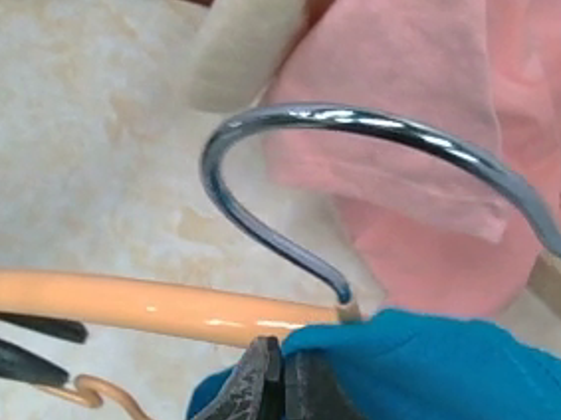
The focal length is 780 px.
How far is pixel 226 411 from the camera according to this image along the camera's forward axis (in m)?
0.10

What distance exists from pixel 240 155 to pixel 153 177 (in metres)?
0.08

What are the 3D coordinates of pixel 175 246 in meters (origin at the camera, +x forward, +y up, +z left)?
(0.644, -0.031, 0.086)

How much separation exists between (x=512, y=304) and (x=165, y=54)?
0.38 metres

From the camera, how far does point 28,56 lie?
27.71 inches

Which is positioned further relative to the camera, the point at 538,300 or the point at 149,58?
the point at 149,58

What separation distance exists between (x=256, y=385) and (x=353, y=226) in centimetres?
52.3

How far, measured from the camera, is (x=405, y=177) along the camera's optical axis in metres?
0.43

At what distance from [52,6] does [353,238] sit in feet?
1.16

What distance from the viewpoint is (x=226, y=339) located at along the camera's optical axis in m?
0.17

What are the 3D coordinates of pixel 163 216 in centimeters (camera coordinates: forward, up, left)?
(65.4, -0.6, 9.7)

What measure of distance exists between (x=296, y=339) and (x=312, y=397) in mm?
37

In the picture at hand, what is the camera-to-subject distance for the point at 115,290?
0.18m

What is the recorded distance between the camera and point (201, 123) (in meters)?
0.69

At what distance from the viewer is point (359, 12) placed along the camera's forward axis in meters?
0.36

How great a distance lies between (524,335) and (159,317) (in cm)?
52.5

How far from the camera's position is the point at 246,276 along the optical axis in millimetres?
639

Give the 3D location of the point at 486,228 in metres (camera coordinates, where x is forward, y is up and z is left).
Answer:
(0.413, -0.010, -0.111)

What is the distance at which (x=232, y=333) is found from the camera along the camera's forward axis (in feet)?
0.55
